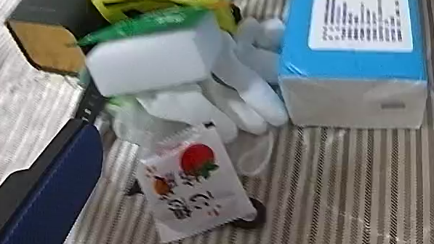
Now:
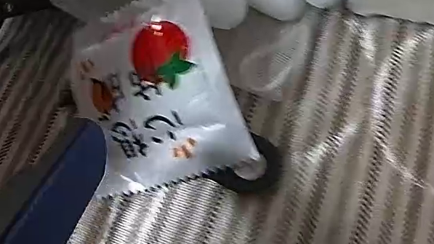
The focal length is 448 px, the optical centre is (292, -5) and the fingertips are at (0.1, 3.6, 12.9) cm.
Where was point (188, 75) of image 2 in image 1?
[215, 171]
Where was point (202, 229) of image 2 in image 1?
out of view
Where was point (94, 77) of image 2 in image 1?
[156, 175]
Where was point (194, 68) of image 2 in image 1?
[218, 168]
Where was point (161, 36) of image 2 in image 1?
[197, 151]
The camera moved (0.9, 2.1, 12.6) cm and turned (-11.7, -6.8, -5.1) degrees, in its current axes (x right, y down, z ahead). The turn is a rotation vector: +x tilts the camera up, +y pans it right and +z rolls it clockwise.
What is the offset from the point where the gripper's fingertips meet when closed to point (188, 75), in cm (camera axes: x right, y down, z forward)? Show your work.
Same point in image 1: (215, 171)
Lens distortion: too large to triangulate
Depth by eye ≈ 13.3 cm
Right of the camera = (x - centre x) × depth / focal length = (188 - 292) × 13.3 / 448 = -3.1 cm
Down from the camera = (y - centre y) × depth / focal length = (75 - (-5)) × 13.3 / 448 = 2.4 cm
Offset = (right, down, depth) - fingertips = (-3.1, 2.4, 13.3) - (0.1, 3.6, 12.9) = (-3.2, -1.2, 0.4) cm
Would closing now pinch that exact spot? maybe
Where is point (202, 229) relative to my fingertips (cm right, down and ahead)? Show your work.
Same point in image 1: out of view, so can't triangulate
Depth by eye ≈ 12.6 cm
Right of the camera ≈ -2.9 cm
Down from the camera ≈ 7.4 cm
Offset = (right, down, depth) - fingertips = (-2.9, 7.4, 12.6) - (0.1, 3.6, 12.9) = (-3.0, 3.8, -0.3) cm
Would closing now pinch that exact spot? no
